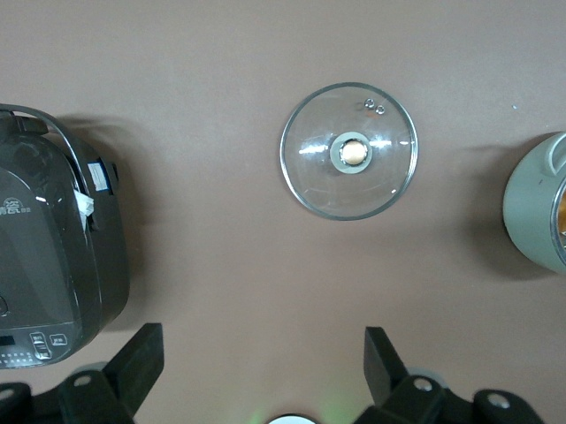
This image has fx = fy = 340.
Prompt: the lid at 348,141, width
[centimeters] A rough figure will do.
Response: 24 centimeters wide.

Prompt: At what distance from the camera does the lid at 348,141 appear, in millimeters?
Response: 555 millimeters from the camera.

